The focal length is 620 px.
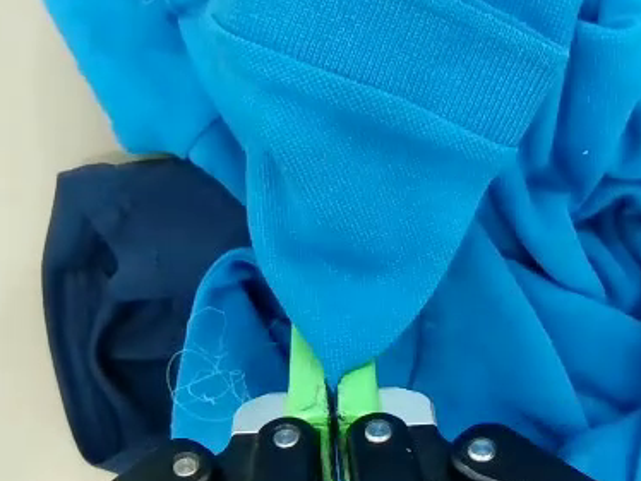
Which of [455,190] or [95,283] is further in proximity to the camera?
[95,283]

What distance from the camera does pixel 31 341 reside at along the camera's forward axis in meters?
0.246

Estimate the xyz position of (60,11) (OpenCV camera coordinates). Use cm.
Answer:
(-8.7, -7.5, 18.5)

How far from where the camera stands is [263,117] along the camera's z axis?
124 mm

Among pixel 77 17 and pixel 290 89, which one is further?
pixel 77 17

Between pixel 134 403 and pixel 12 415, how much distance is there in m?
0.070

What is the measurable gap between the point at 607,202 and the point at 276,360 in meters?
0.096

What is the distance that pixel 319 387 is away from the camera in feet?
0.418

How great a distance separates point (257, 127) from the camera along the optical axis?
4.96 inches

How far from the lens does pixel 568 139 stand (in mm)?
130

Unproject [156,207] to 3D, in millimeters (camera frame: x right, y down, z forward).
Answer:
(-52, -10, 192)

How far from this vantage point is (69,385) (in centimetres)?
23.5

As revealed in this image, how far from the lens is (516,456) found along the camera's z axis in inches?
3.83

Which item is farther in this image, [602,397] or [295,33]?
[602,397]

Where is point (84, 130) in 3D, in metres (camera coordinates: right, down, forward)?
(-0.092, -0.042, 0.228)

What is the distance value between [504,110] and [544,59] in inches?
0.52

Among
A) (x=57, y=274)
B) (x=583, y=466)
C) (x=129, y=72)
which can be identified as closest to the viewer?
(x=583, y=466)

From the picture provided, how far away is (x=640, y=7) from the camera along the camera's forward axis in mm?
118

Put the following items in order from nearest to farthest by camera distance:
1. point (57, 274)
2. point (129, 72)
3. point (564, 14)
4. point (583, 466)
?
1. point (564, 14)
2. point (583, 466)
3. point (129, 72)
4. point (57, 274)

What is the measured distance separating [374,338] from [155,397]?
142mm

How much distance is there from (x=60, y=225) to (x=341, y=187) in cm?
13.8

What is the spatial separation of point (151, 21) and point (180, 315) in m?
0.105

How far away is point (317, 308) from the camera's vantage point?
0.126 meters
